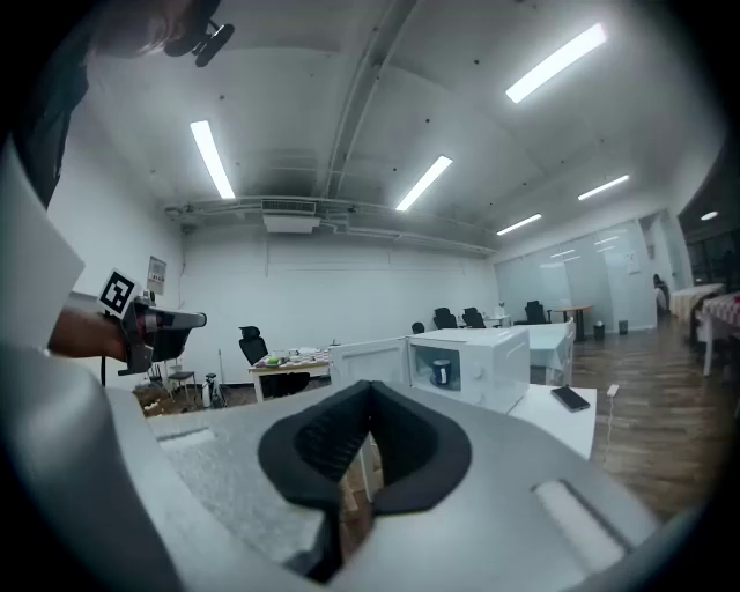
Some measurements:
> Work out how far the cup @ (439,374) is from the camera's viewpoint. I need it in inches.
26.6 in
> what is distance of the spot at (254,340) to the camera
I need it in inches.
80.5 in
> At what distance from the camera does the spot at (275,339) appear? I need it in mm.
3083 mm
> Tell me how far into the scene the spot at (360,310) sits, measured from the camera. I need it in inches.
147.2 in
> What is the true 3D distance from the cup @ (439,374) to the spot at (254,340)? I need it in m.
2.312 m
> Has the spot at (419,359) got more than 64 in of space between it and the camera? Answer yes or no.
no
